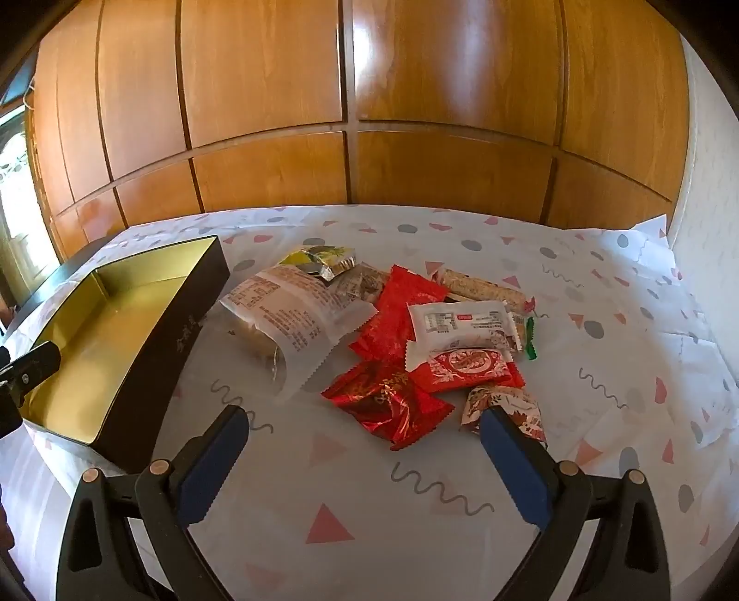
depth to the surface at column 455, row 441 ... 17 cm
camera depth of the surface at column 234, row 400 ... 20 cm
true distance the surface at column 455, row 441 to the surface at column 430, row 360 ... 6 cm
true distance the surface at column 272, row 338 to the surface at column 234, row 400 ... 6 cm
Euclidean distance the surface at column 516, row 469 to the surface at column 287, row 289 ... 19 cm
